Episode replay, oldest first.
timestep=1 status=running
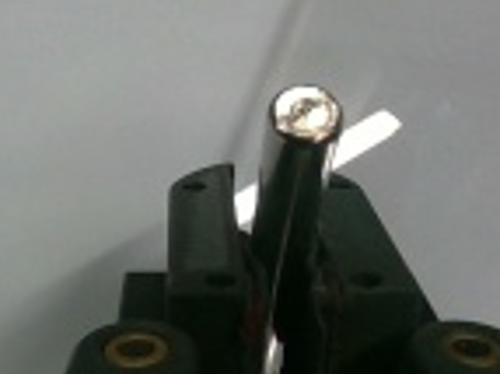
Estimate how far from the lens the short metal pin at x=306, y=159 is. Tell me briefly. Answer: Roughly 70 mm.
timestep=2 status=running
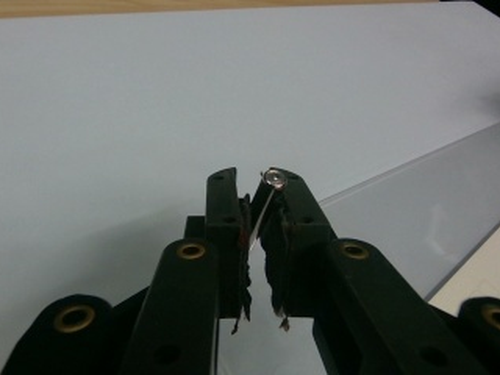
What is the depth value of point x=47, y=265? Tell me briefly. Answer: The camera is 119 mm from point x=47, y=265.
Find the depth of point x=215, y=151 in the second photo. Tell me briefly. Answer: 180 mm.
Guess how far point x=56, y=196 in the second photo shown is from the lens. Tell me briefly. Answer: 136 mm from the camera.
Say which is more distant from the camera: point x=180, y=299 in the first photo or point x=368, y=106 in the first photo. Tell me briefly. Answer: Point x=368, y=106 in the first photo.
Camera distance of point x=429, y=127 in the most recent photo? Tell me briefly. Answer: It's about 257 mm away.
